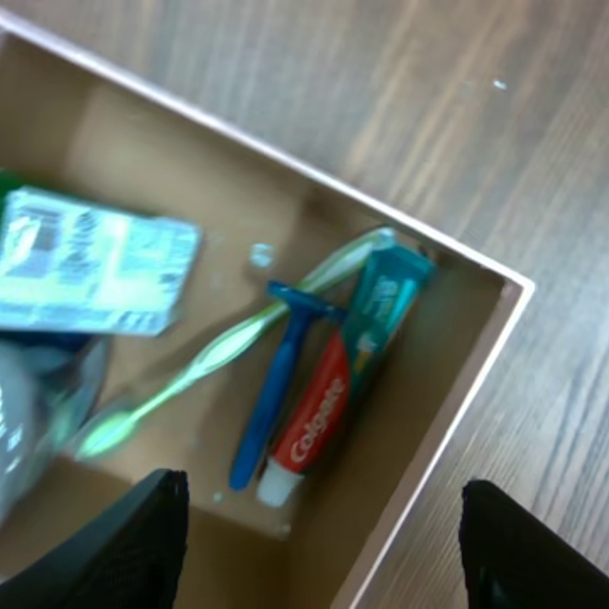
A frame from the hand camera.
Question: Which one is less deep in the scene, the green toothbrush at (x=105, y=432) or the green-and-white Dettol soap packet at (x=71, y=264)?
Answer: green-and-white Dettol soap packet

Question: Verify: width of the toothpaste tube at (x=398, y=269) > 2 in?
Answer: No.

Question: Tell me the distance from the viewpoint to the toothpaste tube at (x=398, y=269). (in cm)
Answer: 26.8

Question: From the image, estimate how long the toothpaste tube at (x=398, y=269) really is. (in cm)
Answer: 14.9

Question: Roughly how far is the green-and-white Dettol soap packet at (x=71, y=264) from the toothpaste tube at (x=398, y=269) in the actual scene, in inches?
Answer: 5.7

